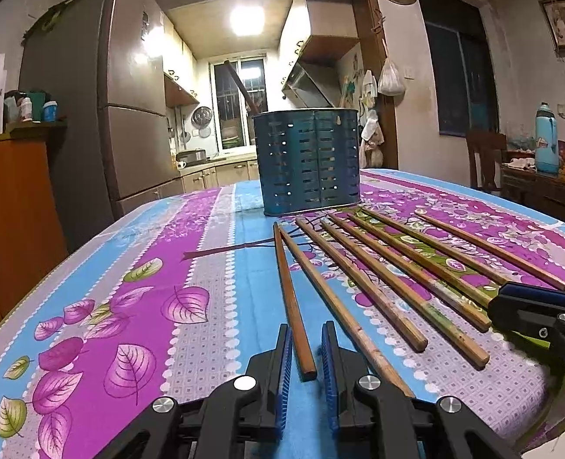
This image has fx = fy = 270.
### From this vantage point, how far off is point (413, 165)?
About 1.53 metres

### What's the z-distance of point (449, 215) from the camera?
About 0.29 metres

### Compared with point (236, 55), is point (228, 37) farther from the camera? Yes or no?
No

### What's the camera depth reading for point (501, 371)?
About 0.08 metres

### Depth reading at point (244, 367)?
About 0.11 metres

